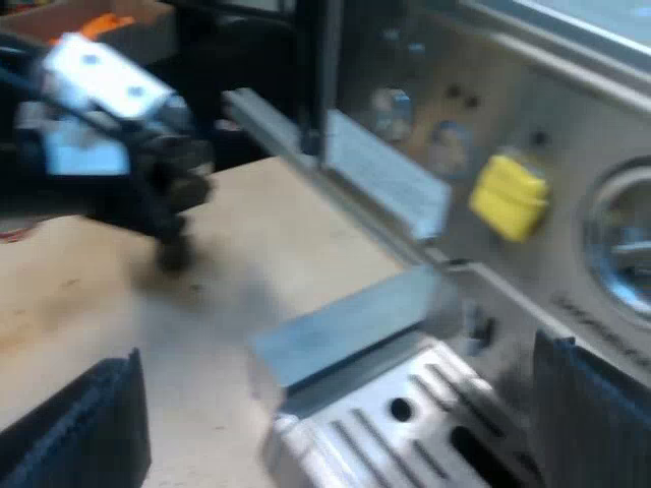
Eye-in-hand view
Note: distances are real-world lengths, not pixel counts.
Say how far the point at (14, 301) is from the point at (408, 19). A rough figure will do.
445 millimetres
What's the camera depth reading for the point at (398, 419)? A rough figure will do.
380 millimetres
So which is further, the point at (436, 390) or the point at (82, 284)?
the point at (82, 284)
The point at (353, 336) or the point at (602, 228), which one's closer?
the point at (602, 228)
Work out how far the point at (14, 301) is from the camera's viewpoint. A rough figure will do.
518 millimetres
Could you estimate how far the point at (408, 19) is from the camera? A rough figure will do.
197 millimetres
